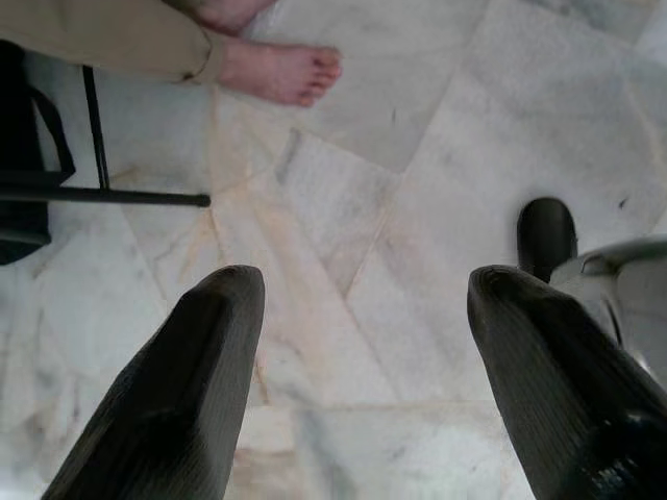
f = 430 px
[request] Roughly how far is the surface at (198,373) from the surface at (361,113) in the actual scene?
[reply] approx. 65.2 cm
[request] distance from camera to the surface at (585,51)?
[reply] approx. 56.4 cm
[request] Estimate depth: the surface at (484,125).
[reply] approx. 60.6 cm
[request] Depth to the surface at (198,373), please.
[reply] approx. 6.1 cm
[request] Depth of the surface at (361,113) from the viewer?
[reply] approx. 66.9 cm
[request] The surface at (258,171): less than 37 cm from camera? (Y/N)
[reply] N
